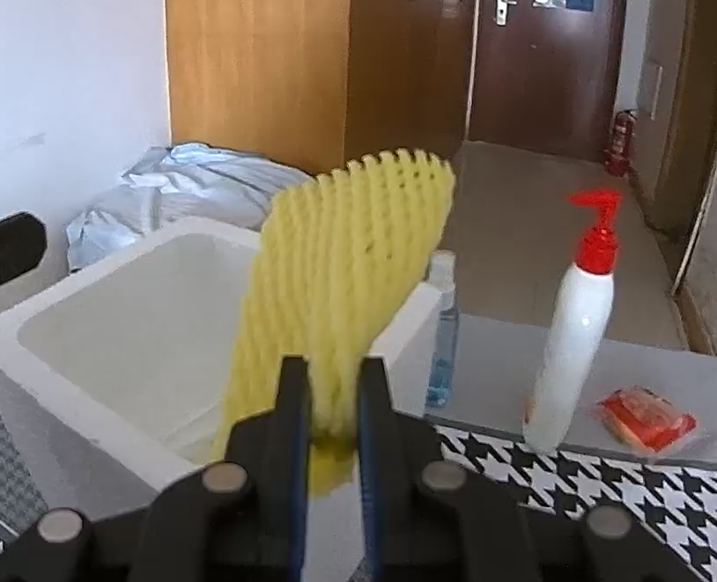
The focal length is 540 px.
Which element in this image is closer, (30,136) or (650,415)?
(650,415)

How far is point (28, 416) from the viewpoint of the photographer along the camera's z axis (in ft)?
0.671

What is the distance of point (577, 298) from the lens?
334 millimetres

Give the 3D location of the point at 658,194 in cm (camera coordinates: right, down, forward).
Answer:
(158.7, -46.9, 250.0)

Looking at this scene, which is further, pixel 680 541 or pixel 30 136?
pixel 30 136

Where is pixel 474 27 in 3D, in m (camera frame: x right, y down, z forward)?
(0.827, -1.803, 3.368)

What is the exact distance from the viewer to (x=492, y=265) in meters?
2.209

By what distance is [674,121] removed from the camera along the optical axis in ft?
7.541

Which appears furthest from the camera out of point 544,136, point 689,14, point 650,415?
point 544,136

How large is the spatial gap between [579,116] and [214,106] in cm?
284.6

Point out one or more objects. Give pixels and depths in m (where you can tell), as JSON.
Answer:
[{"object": "foam box", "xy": [120, 339], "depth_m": 0.290}, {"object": "yellow foam net sleeve", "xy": [340, 286]}, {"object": "small clear bottle", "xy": [441, 330]}, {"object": "red packet", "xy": [648, 418], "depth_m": 0.385}]

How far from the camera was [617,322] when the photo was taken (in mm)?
1870

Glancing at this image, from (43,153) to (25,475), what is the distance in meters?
1.058

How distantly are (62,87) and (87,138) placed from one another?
16.9 centimetres

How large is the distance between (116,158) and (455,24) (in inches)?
83.77

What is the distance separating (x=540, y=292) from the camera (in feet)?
6.685

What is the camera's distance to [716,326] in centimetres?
155.1

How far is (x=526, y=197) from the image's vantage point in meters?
2.888
